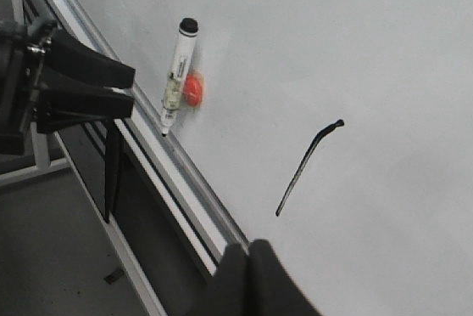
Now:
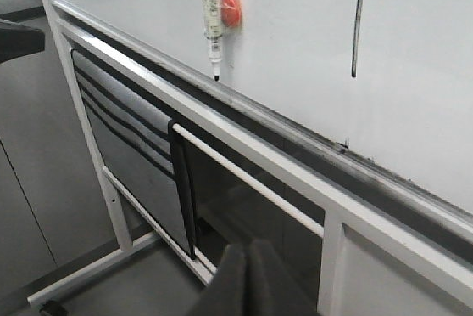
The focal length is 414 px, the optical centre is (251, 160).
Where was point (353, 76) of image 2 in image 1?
[277, 215]
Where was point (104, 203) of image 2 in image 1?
hidden
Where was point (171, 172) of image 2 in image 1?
[103, 151]
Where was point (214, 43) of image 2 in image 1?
[169, 113]
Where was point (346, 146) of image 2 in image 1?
hidden
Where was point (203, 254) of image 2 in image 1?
[116, 221]
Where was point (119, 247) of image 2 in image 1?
[35, 164]
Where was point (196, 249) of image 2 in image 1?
[111, 215]
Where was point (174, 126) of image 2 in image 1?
[115, 119]
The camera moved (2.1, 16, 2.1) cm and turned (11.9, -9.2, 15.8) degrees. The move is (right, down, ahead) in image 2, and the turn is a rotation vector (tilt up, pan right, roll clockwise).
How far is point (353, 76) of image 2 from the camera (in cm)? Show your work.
Same point in image 1: (277, 215)
Lens distortion: small
Without the rotation = (277, 215) rotated by (-11.9, 9.2, -15.8) degrees = (375, 288)
Disparity in y = 288 - 76 = 212 px
Pixels from centre = 288 - 160 = 128 px
Depth = (focal length · move down - pixels from centre · move ahead) / disparity = (414 · 16 - 128 · 2.1) / 212 = (6624 - 268.8) / 212 = 6355.2 / 212 = 30.0 cm
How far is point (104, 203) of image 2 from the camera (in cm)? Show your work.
Same point in image 1: hidden, so can't triangulate
Depth ≈ 118.8 cm
